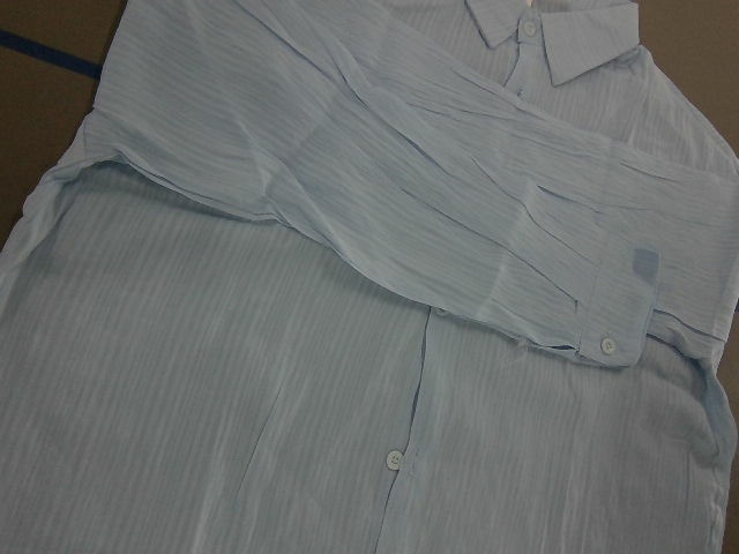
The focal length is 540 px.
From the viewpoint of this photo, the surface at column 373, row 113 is 38.9 cm away.
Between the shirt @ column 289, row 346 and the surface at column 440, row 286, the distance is 11.7 cm.
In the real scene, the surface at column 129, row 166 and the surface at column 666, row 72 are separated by 48.1 cm, point to point.
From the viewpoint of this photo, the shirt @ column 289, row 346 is 34.6 cm away.
